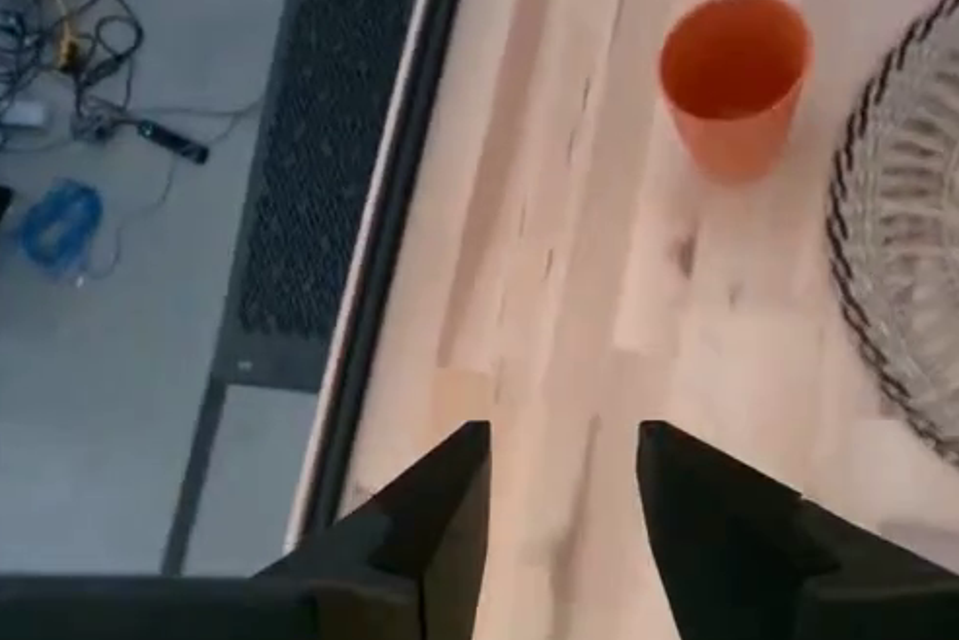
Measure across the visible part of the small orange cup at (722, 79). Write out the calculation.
True size ≈ 8.0 cm
Edges: (660, 60), (796, 103)
Apparent size = √((796 - 660)² + (103 - 60)²) = 143 px
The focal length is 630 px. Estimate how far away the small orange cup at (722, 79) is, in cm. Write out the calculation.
Distance = focal length · true size / apparent size = 630 · 8.0 / 143 = 35.2 cm
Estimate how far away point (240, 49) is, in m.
1.906
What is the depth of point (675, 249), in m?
0.438
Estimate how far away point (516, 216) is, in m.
0.486
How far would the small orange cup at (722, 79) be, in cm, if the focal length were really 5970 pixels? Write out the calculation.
Distance = focal length · true size / apparent size = 5970 · 8.0 / 143 = 334.0 cm
